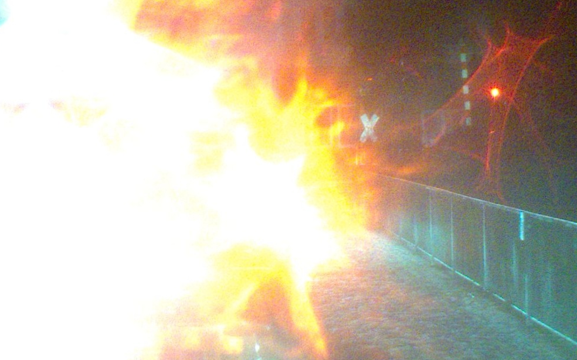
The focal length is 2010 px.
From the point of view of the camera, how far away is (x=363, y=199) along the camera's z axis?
50.3 metres

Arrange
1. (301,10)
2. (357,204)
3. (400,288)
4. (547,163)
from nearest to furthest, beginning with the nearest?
(400,288) < (547,163) < (357,204) < (301,10)

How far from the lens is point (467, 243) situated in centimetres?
2190

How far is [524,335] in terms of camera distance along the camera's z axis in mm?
15570

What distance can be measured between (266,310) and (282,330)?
205 millimetres

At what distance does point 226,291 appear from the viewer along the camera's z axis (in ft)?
43.3

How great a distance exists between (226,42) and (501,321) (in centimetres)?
5715

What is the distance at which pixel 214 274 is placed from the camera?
43.4 feet

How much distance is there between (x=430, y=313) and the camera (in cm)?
1754

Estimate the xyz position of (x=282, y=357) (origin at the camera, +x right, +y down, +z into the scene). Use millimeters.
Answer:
(-36, 1166, 13282)

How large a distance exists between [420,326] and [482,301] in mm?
2327

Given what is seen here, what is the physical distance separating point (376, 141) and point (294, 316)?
37158mm

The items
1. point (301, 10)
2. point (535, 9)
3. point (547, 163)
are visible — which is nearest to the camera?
point (547, 163)

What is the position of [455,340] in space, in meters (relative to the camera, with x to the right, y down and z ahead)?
(1.25, 1.20, 15.15)

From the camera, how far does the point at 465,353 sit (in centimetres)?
1438

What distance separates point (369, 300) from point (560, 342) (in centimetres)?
403

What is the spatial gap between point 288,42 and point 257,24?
1338mm

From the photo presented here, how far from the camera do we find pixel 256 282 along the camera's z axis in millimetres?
13322

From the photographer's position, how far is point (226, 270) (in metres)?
13.2

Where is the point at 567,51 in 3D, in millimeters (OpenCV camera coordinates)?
(4320, -1983, 31445)

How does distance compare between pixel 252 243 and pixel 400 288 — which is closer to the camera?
pixel 252 243

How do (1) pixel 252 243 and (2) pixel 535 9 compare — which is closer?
(1) pixel 252 243

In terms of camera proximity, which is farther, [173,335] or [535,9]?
[535,9]
